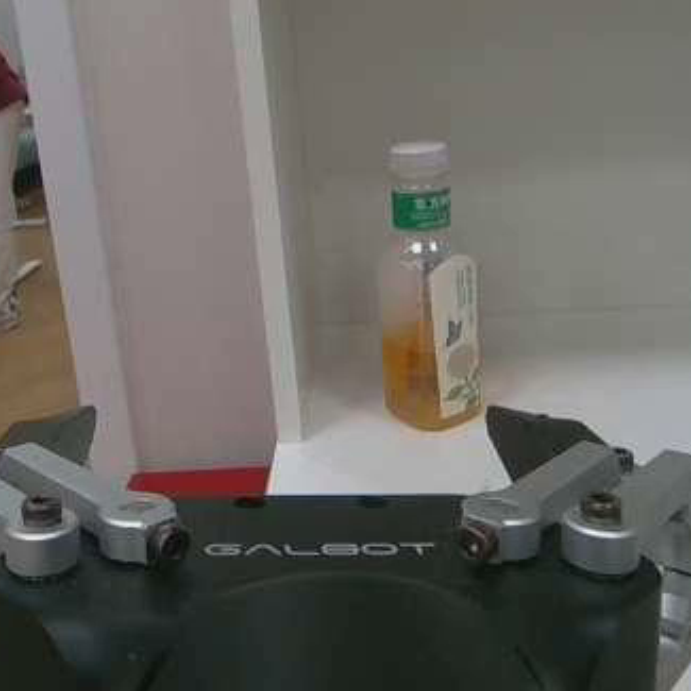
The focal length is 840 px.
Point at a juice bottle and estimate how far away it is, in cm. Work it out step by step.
Position in the image: (428, 281)
Endpoints: (422, 142), (433, 427)
Span in the image = sqrt((433 - 422)^2 + (427 - 142)^2) = 285 px
Real span: about 20.3 cm
Depth = focal length * real span / span in the image = 840 * 20.3 / 285 = 59.8 cm
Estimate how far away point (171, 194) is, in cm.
82.9
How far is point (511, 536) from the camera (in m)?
0.134
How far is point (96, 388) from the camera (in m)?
0.888
